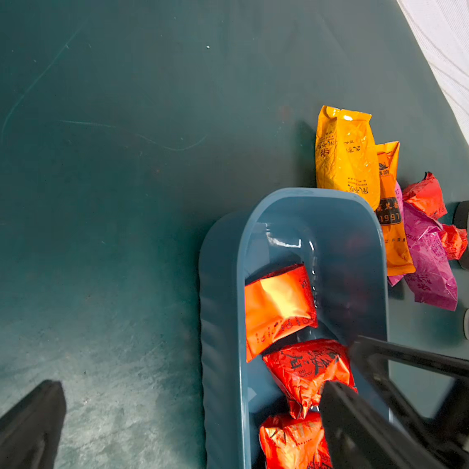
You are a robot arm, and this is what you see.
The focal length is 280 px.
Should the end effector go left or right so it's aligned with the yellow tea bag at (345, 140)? right
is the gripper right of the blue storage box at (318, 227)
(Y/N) N
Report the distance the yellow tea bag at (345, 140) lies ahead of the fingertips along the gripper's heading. 21.5 centimeters
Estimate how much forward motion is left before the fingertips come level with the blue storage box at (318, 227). 17.1 centimeters
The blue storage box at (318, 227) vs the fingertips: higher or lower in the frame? higher
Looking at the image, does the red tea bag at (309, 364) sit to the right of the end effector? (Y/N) Y
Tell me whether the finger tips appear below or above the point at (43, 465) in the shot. above
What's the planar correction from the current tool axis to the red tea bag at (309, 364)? 9.5 centimeters right, 10.0 centimeters down
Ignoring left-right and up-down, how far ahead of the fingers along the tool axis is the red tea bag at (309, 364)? 10.1 centimeters
